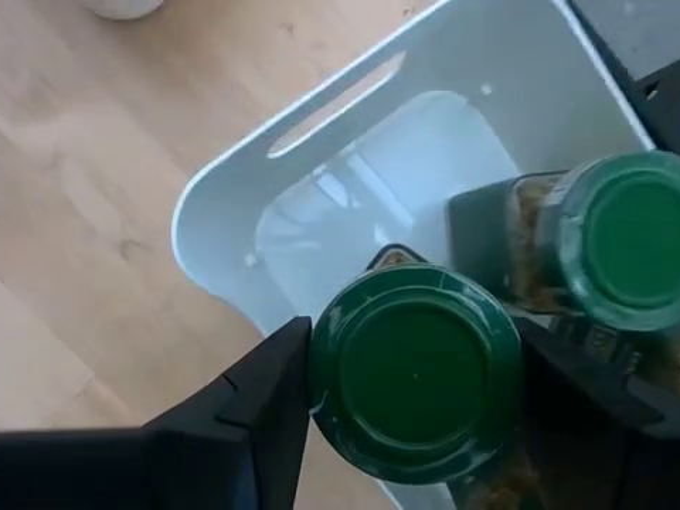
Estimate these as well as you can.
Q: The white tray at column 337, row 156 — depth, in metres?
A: About 0.209 m.
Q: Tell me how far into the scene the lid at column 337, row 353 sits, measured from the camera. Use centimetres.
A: Approximately 8.7 cm.
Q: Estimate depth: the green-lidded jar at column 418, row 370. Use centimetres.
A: That's 8.6 cm.
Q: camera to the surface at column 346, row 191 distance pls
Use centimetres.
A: Approximately 21.0 cm.
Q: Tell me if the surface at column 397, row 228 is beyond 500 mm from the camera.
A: No.
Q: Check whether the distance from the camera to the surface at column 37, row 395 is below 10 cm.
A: No.
